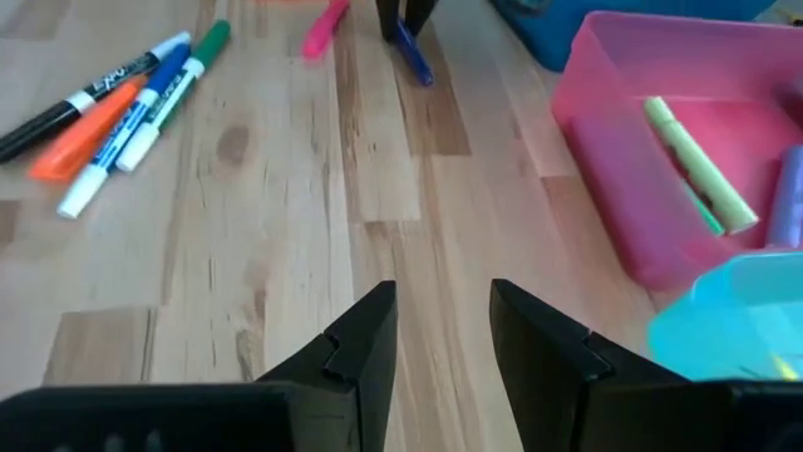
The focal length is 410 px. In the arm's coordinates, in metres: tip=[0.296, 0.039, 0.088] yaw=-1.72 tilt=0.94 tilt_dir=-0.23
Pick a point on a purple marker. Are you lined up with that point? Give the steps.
Purple marker: pixel (784, 230)
Going straight down, the gripper lands at: (406, 380)
Error right in the picture ≈ 0.253 m
Error up in the picture ≈ 0.102 m
Picture right, in the arm's axes = (cos(yaw), sin(yaw)) = (cos(-1.72), sin(-1.72)) = (-0.149, -0.989)
Picture up, in the arm's axes = (-sin(yaw), cos(yaw)) = (0.989, -0.149)
Move = error right × picture right + error up × picture up = 0.253 × (-0.149, -0.989) + 0.102 × (0.989, -0.149) = (0.063, -0.265) m
Target = tip + move = (0.296, 0.039) + (0.063, -0.265) = (0.359, -0.226) m
Distance to move = √(0.063² + (-0.265)²) = 0.272 m
Lined up (within 0.02 m)? 0.272 ≥ 0.02, so no
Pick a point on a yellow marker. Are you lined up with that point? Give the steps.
Yellow marker: pixel (734, 212)
Going straight down, the gripper lands at: (406, 380)
Error right in the picture ≈ 0.220 m
Error up in the picture ≈ 0.112 m
Picture right, in the arm's axes = (cos(yaw), sin(yaw)) = (cos(-1.72), sin(-1.72)) = (-0.149, -0.989)
Picture up, in the arm's axes = (-sin(yaw), cos(yaw)) = (0.989, -0.149)
Move = error right × picture right + error up × picture up = 0.220 × (-0.149, -0.989) + 0.112 × (0.989, -0.149) = (0.078, -0.234) m
Target = tip + move = (0.296, 0.039) + (0.078, -0.234) = (0.374, -0.195) m
Distance to move = √(0.078² + (-0.234)²) = 0.247 m
Lined up (within 0.02 m)? 0.247 ≥ 0.02, so no
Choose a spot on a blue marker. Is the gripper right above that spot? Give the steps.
Blue marker: pixel (93, 176)
Going straight down, the gripper lands at: (406, 380)
Error right in the picture ≈ -0.169 m
Error up in the picture ≈ 0.092 m
Picture right, in the arm's axes = (cos(yaw), sin(yaw)) = (cos(-1.72), sin(-1.72)) = (-0.149, -0.989)
Picture up, in the arm's axes = (-sin(yaw), cos(yaw)) = (0.989, -0.149)
Move = error right × picture right + error up × picture up = -0.169 × (-0.149, -0.989) + 0.092 × (0.989, -0.149) = (0.116, 0.153) m
Target = tip + move = (0.296, 0.039) + (0.116, 0.153) = (0.412, 0.192) m
Distance to move = √(0.116² + 0.153²) = 0.192 m
Lined up (within 0.02 m)? 0.192 ≥ 0.02, so no
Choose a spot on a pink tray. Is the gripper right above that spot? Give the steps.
Pink tray: pixel (718, 67)
Going straight down, the gripper lands at: (406, 380)
Error right in the picture ≈ 0.251 m
Error up in the picture ≈ 0.246 m
Picture right, in the arm's axes = (cos(yaw), sin(yaw)) = (cos(-1.72), sin(-1.72)) = (-0.149, -0.989)
Picture up, in the arm's axes = (-sin(yaw), cos(yaw)) = (0.989, -0.149)
Move = error right × picture right + error up × picture up = 0.251 × (-0.149, -0.989) + 0.246 × (0.989, -0.149) = (0.206, -0.285) m
Target = tip + move = (0.296, 0.039) + (0.206, -0.285) = (0.502, -0.246) m
Distance to move = √(0.206² + (-0.285)²) = 0.352 m
Lined up (within 0.02 m)? 0.352 ≥ 0.02, so no
